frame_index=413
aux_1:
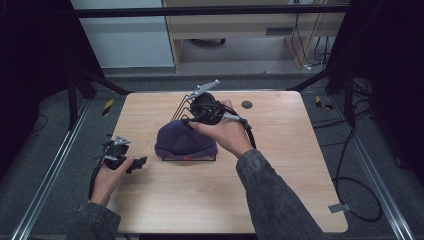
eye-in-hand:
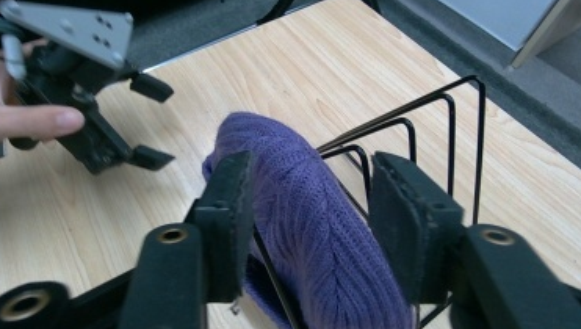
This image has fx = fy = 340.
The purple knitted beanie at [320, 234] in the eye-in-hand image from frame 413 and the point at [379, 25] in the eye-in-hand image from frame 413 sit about 43.6 centimeters from each other.
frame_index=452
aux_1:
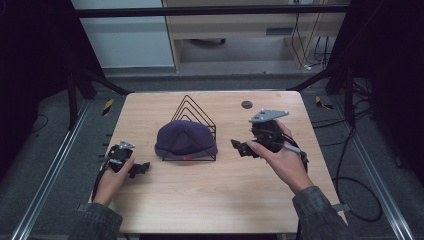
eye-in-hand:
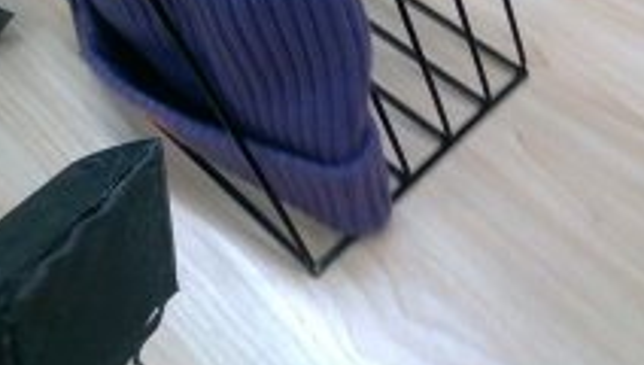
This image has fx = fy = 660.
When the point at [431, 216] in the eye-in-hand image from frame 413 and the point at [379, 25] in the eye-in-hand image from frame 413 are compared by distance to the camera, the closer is the point at [431, 216] in the eye-in-hand image from frame 413.
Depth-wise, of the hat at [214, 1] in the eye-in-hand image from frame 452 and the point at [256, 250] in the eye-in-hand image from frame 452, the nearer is the hat at [214, 1] in the eye-in-hand image from frame 452.
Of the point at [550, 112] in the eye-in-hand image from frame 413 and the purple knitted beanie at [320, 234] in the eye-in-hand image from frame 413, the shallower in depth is the purple knitted beanie at [320, 234] in the eye-in-hand image from frame 413.
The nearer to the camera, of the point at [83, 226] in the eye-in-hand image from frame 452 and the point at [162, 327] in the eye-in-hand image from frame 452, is the point at [83, 226] in the eye-in-hand image from frame 452.
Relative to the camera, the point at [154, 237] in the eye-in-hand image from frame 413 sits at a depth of 6.8 centimeters.
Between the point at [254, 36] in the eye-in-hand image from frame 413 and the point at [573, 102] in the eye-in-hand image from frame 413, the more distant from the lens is the point at [573, 102] in the eye-in-hand image from frame 413.
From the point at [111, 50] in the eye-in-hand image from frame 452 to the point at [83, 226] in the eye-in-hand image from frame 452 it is 26.3 centimeters.
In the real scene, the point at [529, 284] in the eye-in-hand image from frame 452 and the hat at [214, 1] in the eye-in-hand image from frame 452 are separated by 17.9 centimeters, point to point.
